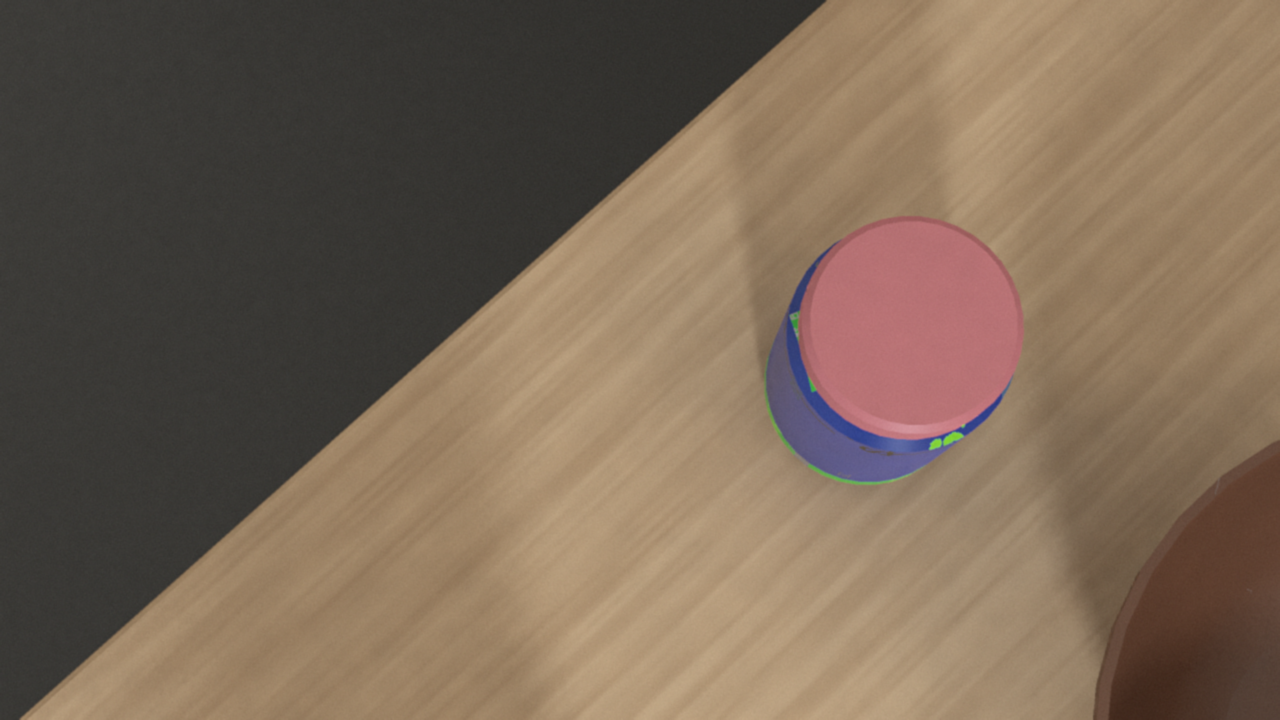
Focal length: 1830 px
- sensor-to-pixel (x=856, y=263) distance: 47.4cm.
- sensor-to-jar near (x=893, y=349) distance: 47.0cm.
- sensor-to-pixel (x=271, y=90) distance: 127.4cm.
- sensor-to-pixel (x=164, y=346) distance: 124.2cm.
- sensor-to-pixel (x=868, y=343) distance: 47.1cm.
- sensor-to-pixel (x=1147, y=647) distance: 53.6cm.
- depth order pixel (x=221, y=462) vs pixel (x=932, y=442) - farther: Pixel (x=221, y=462).
